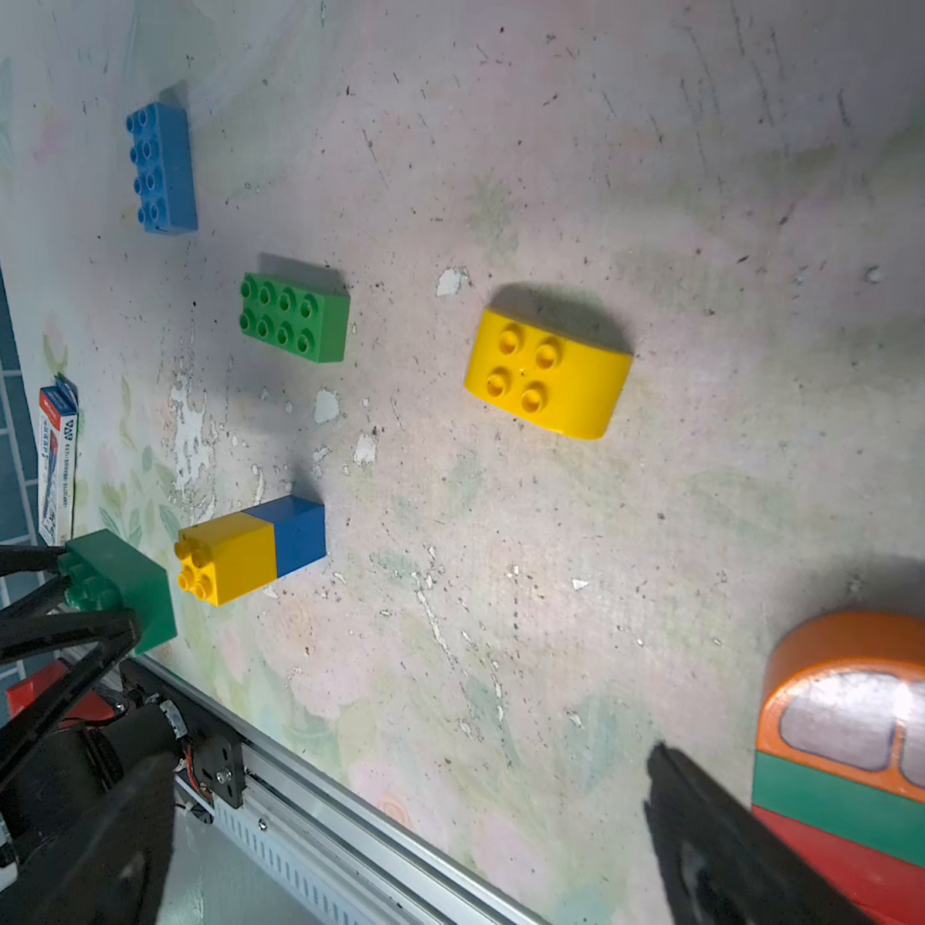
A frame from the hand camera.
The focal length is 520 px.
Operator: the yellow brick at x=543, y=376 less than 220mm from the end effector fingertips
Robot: yes
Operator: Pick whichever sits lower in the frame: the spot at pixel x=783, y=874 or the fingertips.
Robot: the spot at pixel x=783, y=874
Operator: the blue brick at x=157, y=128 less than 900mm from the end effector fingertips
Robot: yes
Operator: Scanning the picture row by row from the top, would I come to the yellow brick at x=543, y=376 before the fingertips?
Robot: yes
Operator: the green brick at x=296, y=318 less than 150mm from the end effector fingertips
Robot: no
